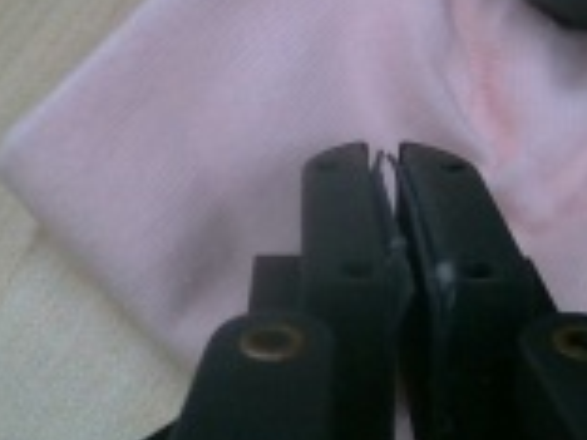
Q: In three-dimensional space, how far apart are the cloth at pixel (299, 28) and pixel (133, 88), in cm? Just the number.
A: 2.2
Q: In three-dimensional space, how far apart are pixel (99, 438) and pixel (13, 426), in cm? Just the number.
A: 1.2
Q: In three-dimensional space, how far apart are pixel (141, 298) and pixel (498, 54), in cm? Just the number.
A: 5.8
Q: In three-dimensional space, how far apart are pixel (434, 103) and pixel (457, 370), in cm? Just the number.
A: 4.1
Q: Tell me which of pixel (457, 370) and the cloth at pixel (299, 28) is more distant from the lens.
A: cloth at pixel (299, 28)
